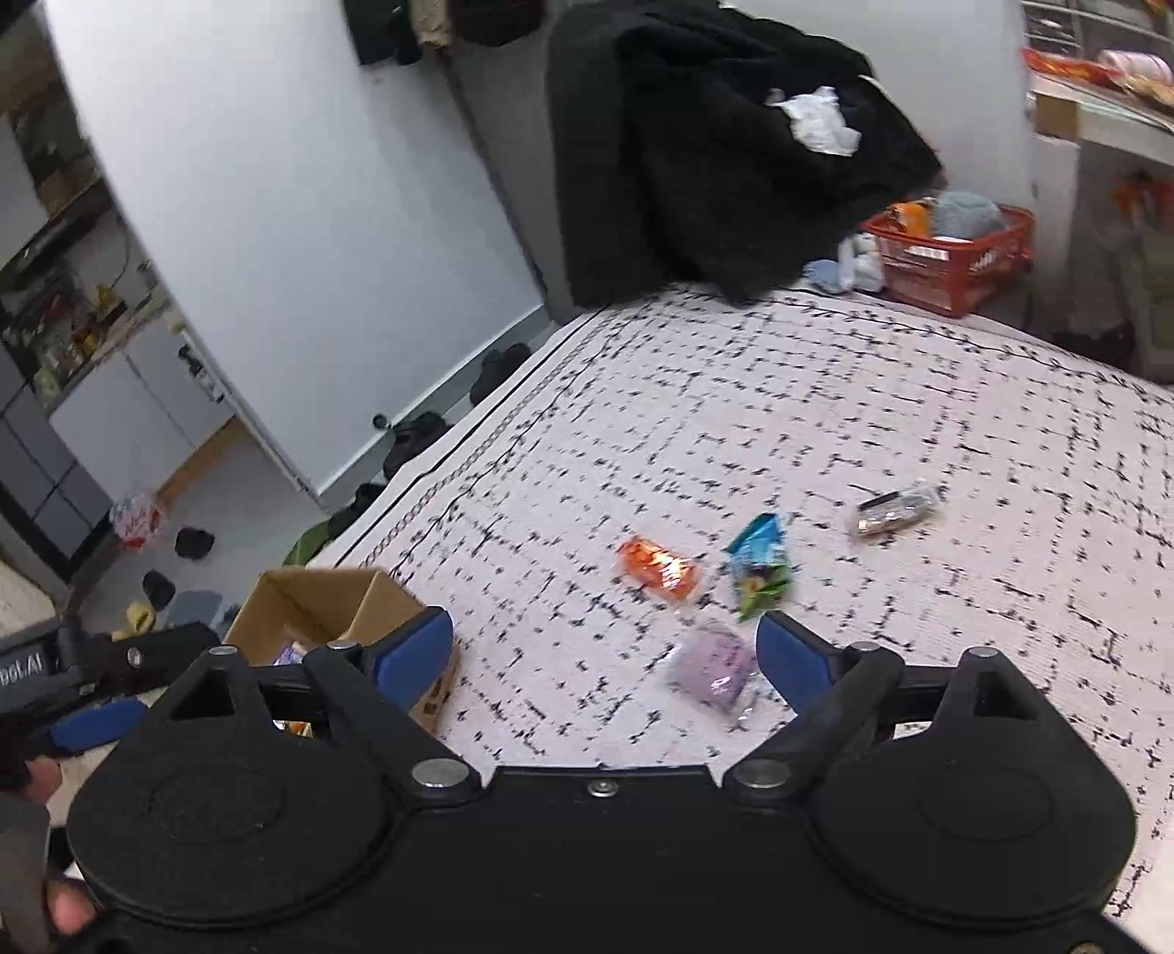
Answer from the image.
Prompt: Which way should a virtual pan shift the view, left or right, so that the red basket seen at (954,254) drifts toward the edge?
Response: Left.

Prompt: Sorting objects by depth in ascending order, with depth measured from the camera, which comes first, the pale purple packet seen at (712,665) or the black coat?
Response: The pale purple packet.

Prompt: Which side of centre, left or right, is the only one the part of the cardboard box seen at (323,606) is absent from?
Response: Right.

